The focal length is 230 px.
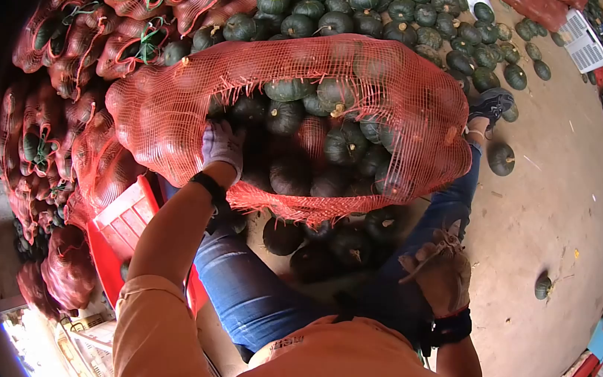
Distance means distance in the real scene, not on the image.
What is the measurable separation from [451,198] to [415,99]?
0.266m

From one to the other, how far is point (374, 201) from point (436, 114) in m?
0.200

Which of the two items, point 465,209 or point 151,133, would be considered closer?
point 151,133

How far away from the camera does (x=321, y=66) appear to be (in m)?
0.345

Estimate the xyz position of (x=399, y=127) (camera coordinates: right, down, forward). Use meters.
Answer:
(0.155, -0.099, 0.335)

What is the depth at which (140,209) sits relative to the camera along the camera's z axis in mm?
548

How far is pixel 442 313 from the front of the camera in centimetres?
31.3

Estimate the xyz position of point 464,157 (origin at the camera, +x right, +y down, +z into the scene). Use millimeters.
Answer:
(297, -60, 340)

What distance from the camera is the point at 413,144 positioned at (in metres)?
0.337

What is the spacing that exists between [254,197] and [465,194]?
1.597 feet

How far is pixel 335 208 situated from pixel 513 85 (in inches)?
33.95

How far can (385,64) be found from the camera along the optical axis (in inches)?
13.15

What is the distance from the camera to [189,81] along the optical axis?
35.7 cm

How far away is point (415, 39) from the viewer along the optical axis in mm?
568

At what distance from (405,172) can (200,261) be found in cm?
44.5

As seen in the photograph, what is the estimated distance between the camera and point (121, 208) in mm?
534

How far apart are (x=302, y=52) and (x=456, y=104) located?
0.294m

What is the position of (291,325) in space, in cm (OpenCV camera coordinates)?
(-2.6, 26.0, 38.3)

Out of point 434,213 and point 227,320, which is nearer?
point 227,320

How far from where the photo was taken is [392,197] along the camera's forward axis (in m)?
0.389
